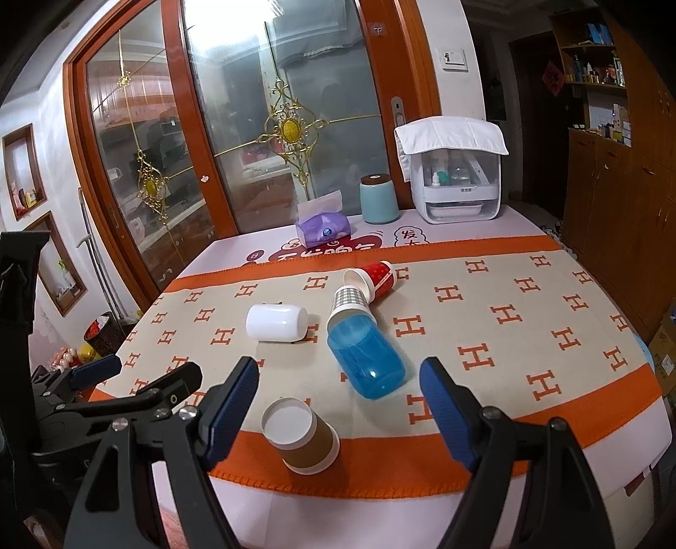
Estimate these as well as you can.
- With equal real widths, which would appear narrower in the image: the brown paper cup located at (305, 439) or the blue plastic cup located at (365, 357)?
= the blue plastic cup
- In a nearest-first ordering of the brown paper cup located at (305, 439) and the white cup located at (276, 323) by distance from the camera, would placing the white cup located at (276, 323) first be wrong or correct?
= wrong
